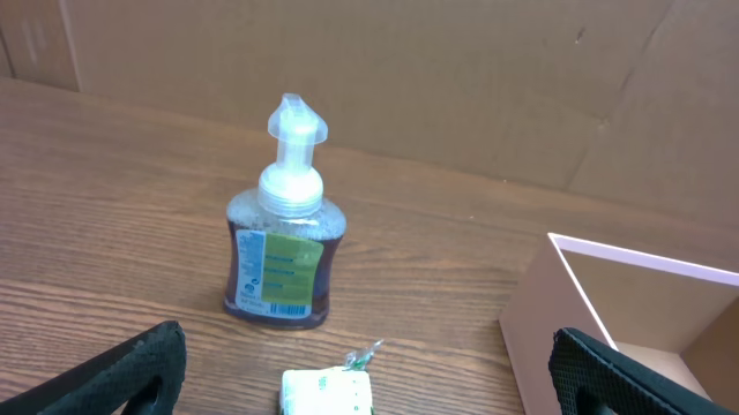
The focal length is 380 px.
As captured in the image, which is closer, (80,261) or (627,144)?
(80,261)

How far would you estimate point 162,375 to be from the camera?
8.6 cm

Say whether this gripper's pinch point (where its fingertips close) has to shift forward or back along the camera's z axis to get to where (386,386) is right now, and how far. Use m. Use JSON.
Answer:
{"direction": "forward", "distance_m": 0.176}

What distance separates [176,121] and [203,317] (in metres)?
0.382

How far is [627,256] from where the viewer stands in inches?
11.96

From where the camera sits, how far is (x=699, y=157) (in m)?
0.613

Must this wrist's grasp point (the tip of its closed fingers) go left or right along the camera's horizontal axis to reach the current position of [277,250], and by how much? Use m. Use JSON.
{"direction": "left", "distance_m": 0.060}

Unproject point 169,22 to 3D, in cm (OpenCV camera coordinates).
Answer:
(-27.7, -25.7, 50.9)

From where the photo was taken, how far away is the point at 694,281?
311mm

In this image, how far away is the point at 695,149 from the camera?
60.6cm

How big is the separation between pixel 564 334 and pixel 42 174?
1.631ft

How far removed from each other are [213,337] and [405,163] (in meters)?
0.413

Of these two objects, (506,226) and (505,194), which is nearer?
(506,226)

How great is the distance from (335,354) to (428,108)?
0.406 meters

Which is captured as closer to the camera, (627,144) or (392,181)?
(392,181)

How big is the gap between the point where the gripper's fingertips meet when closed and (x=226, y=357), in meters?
0.209

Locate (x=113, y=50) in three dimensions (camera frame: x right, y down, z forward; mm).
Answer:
(-369, -228, 531)

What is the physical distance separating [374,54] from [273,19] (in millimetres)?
145

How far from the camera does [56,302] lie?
27.0 centimetres

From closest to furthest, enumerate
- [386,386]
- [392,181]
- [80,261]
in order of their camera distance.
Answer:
[386,386] < [80,261] < [392,181]

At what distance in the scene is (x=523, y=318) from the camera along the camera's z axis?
0.307m

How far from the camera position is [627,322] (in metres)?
0.342

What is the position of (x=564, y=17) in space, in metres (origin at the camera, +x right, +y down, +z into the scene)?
(0.261, -0.260, 0.503)

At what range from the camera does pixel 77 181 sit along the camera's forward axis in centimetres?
39.0

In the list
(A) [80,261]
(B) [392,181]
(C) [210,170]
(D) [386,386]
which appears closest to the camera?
(D) [386,386]

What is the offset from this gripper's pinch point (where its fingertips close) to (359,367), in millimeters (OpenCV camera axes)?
(-8, 84, 184)

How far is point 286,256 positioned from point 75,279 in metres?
0.181
